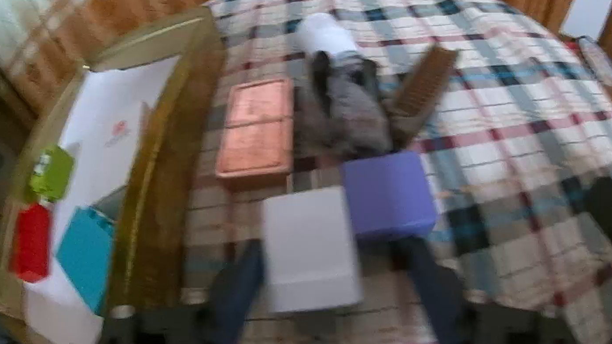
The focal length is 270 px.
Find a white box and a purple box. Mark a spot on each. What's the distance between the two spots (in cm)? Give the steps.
White box: at (312, 249), depth ≈ 9.6 cm
Purple box: at (387, 196), depth ≈ 11.0 cm
Gap in the image plane ≈ 3.5 cm
Depth gap = 11.0 - 9.6 = 1.4 cm
Distance = √(gap in the image plane² + depth gap²) = √(3.5² + 1.4²) = 3.8 cm
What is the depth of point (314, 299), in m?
0.09
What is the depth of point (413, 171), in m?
0.11
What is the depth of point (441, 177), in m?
0.14
